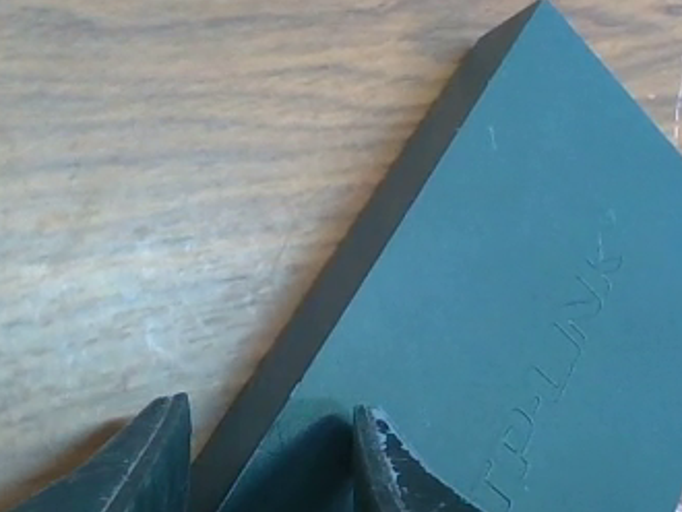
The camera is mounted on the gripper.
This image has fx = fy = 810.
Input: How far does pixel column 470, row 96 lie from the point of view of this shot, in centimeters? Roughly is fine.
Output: Maybe 19 centimeters.
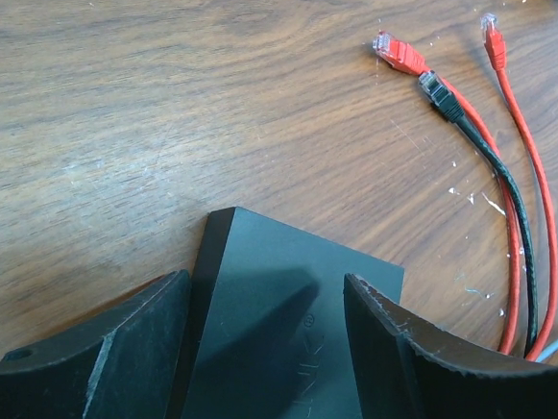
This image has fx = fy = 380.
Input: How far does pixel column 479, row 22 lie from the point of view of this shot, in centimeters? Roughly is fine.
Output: Maybe 30 centimeters.
